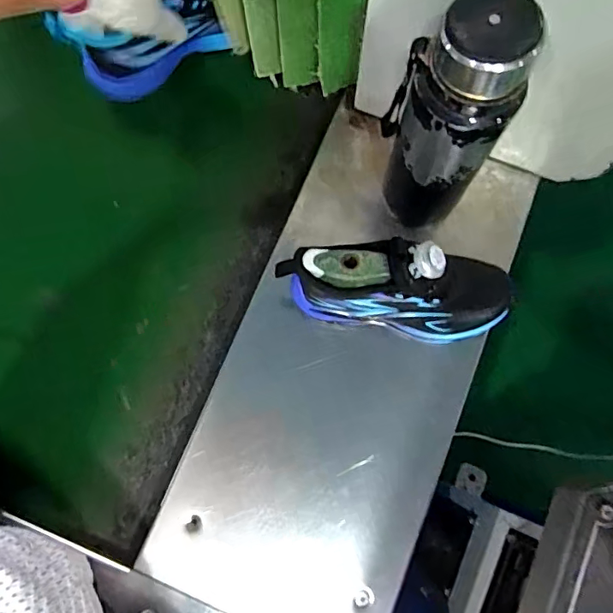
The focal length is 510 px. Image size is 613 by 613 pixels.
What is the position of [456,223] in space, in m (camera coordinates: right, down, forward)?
(0.166, -0.092, 0.564)

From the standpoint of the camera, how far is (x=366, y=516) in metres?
0.485

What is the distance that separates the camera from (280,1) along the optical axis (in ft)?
1.605

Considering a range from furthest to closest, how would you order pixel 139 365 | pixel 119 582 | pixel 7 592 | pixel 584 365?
1. pixel 584 365
2. pixel 139 365
3. pixel 119 582
4. pixel 7 592

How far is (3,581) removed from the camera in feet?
1.225

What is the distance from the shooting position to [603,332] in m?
1.145

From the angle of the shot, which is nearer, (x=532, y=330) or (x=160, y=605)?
(x=160, y=605)

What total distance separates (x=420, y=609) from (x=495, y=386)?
0.670m

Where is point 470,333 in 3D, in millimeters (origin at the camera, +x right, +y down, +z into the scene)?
(162, 27, 504)

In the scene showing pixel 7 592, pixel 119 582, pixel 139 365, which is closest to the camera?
pixel 7 592

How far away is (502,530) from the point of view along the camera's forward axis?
1.829 ft

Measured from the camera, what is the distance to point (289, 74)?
563 mm

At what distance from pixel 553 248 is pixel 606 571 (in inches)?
40.09

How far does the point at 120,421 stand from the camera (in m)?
0.535

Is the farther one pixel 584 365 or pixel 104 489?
pixel 584 365

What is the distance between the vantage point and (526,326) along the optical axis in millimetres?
1212

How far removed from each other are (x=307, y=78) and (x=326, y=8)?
0.092 metres

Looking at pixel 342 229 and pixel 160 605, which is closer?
pixel 160 605

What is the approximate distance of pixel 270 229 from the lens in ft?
1.871

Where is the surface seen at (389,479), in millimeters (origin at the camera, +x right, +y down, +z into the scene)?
(80, 166, 488)

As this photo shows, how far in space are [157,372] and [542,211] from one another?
1.005 metres

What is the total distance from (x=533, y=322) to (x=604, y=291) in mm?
163

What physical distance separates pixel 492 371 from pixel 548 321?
0.175 meters
